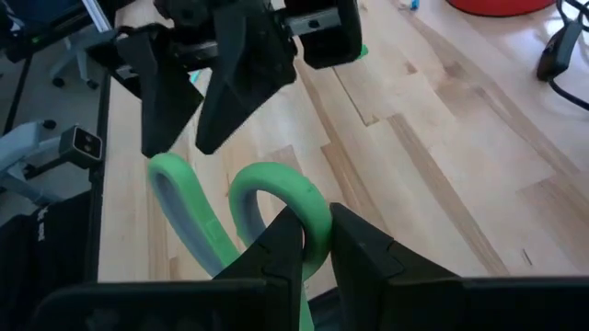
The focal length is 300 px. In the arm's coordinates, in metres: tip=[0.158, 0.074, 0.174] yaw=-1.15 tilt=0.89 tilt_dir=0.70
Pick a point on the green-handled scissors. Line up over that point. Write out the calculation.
Green-handled scissors: at (267, 176)
Spot straight below the gripper: (321, 214)
Offset right in the picture ≈ -0.011 m
Offset up in the picture ≈ 0.006 m
Picture right, in the arm's axes = (cos(yaw), sin(yaw)) = (cos(-1.15), sin(-1.15)) = (0.408, -0.913)
Picture up, in the arm's axes = (-sin(yaw), cos(yaw)) = (0.913, 0.408)
Move = offset right × picture right + offset up × picture up = -0.011 × (0.408, -0.913) + 0.006 × (0.913, 0.408) = (0.001, 0.012) m
Target = tip + move = (0.158, 0.074) + (0.001, 0.012) = (0.159, 0.086) m
Distance to move = √(0.001² + 0.012²) = 0.012 m
Lined up to begin with (within 0.02 m)? 0.012 < 0.02, so yes
